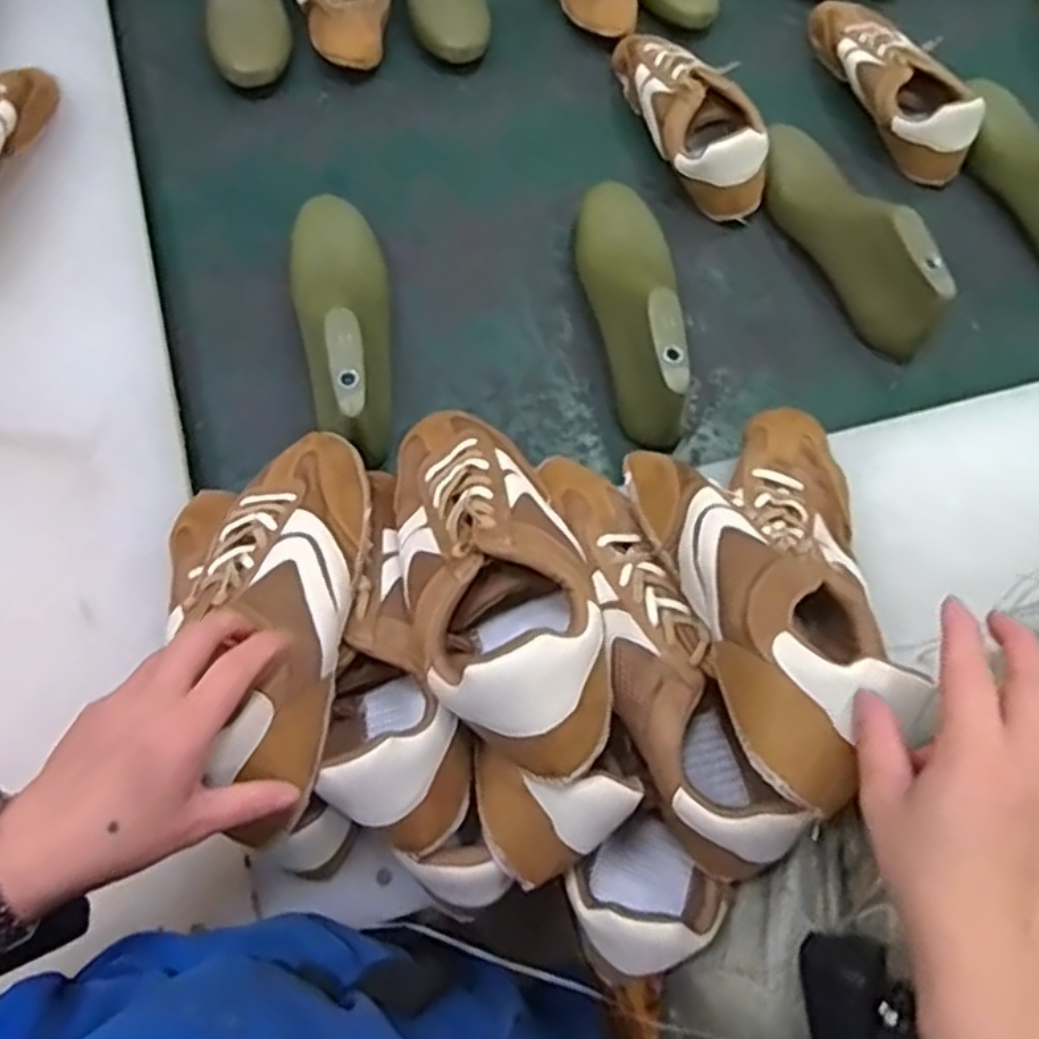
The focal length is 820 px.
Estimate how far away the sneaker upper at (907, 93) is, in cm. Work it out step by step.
Edges: (807, 19), (966, 158)
Real size: about 23.4 cm
Size in pixels = sqrt((966 - 807)^2 + (158 - 19)^2) = 211 px
Distance from the camera = focal length * real size / size in pixels = 820 * 23.4 / 211 = 90.9 cm
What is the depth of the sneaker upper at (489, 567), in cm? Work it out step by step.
Edges: (456, 411), (545, 779)
Real size: about 22.7 cm
Size in pixels = sqrt((545 - 456)^2 + (779 - 411)^2) = 379 px
Distance from the camera = focal length * real size / size in pixels = 820 * 22.7 / 379 = 49.1 cm
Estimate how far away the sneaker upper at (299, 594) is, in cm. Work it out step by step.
Edges: (320, 431), (231, 834)
Real size: about 25.2 cm
Size in pixels = sqrt((320 - 231)^2 + (834 - 431)^2) = 413 px
Distance from the camera = focal length * real size / size in pixels = 820 * 25.2 / 413 = 50.0 cm
